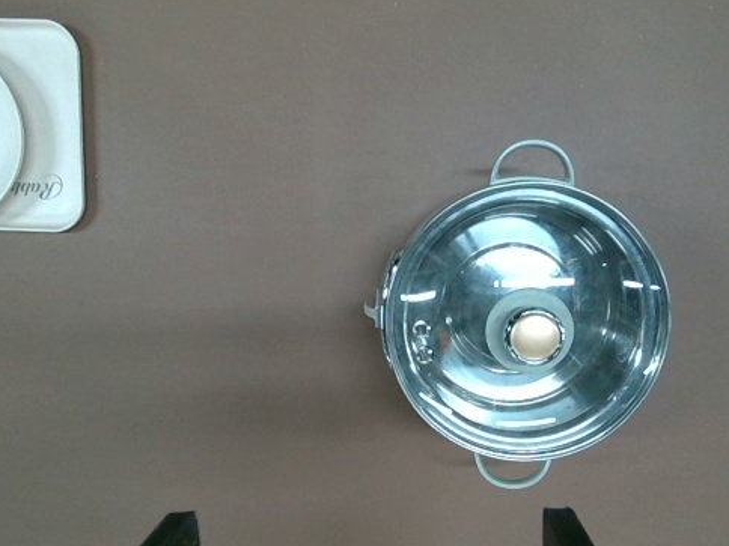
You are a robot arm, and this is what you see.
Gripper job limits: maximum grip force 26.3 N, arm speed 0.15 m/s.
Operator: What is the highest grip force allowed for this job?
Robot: The highest grip force allowed is 26.3 N.
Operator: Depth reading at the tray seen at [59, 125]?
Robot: 66 cm
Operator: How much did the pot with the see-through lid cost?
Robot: The photo can't tell.
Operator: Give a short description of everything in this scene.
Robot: A round pot with two loop handles and a shiny clear lid with a pale knob sits on the right of a plain brown surface. At the left edge is part of a white, rounded-corner object with cursive lettering and a round white piece on it. Two dark gripper tips show at the bottom.
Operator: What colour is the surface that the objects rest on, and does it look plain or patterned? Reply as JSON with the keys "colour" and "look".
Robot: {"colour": "greyish brown", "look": "plain"}
